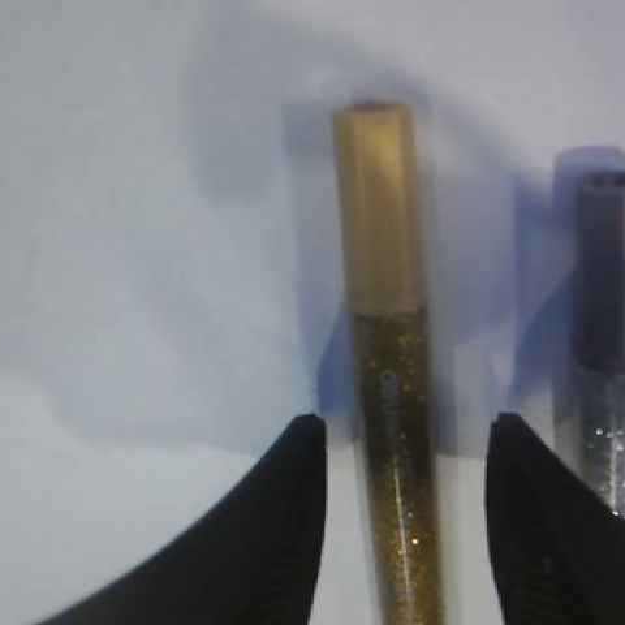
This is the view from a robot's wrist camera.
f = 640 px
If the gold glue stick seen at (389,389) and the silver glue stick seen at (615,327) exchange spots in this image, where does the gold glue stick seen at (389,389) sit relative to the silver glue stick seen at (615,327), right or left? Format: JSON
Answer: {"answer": "right"}
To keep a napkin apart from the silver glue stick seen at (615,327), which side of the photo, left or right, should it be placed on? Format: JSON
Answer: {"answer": "left"}
